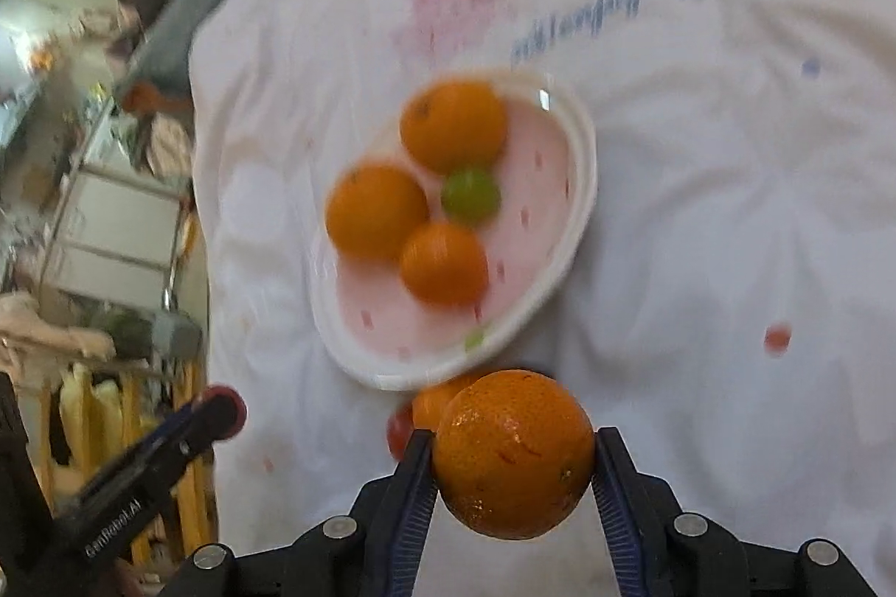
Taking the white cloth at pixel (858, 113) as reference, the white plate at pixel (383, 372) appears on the left side in the photo.
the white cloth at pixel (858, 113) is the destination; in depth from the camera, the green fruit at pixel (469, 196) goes closer
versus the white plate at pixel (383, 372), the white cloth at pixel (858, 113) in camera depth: closer
